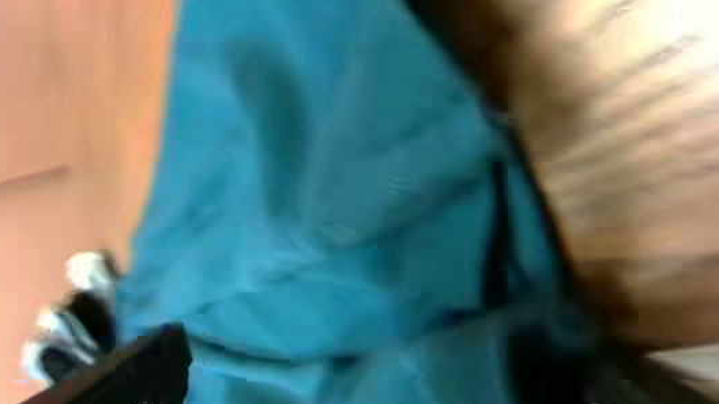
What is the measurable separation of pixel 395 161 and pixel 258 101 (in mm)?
70

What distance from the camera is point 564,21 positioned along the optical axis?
0.243ft

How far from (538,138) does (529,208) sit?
14 mm

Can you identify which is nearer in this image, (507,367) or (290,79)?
(507,367)

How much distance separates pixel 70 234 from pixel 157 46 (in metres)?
0.986

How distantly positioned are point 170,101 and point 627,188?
20.9cm

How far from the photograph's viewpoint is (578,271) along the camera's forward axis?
0.286 ft

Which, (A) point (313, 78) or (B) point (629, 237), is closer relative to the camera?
(B) point (629, 237)

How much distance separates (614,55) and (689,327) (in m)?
0.048

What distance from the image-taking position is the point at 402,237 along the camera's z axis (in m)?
0.107

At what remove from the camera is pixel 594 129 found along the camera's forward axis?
76mm

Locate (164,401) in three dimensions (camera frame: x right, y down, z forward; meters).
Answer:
(-0.038, 0.039, 0.087)

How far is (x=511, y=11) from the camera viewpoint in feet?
0.266

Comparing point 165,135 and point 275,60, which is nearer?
point 275,60

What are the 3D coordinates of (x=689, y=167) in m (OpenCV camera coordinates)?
(0.052, -0.005, 0.067)

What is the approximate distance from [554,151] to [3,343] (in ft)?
3.964

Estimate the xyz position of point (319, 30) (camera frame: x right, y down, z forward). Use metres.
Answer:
(-0.011, -0.047, 0.119)

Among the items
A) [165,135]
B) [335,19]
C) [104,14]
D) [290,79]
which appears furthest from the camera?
[104,14]

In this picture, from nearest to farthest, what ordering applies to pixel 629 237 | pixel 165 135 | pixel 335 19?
pixel 629 237 < pixel 335 19 < pixel 165 135

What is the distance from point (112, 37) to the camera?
0.319 m

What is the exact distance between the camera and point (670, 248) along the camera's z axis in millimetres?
73

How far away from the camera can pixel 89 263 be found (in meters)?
0.829

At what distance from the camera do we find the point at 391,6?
7.6 cm
